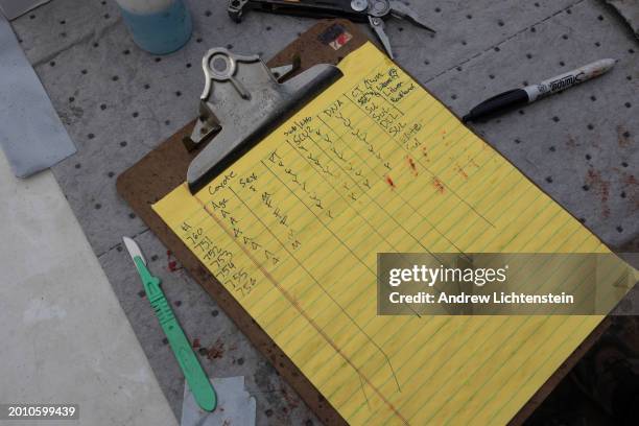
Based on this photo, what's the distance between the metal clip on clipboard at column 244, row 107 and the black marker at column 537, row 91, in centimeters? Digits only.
23.9

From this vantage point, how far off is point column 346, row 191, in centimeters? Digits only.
58.7

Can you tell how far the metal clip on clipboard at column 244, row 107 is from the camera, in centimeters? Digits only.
60.0

